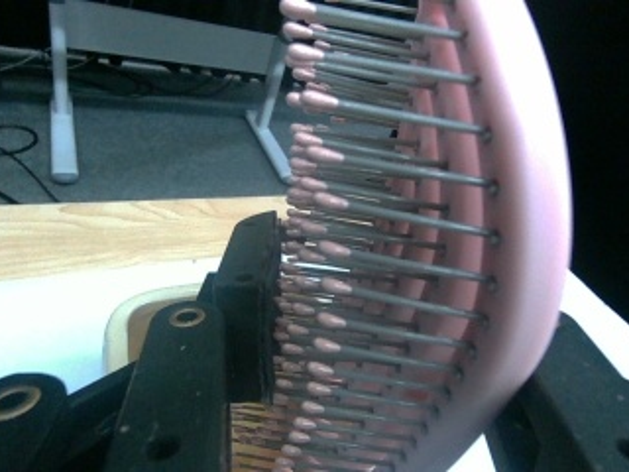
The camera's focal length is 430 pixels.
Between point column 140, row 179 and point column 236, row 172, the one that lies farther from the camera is point column 236, row 172.
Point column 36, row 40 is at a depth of five feet.
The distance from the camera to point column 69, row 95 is five feet.
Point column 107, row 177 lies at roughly four feet from the camera.
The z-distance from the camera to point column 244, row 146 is five feet.
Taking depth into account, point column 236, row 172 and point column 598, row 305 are four feet apart.
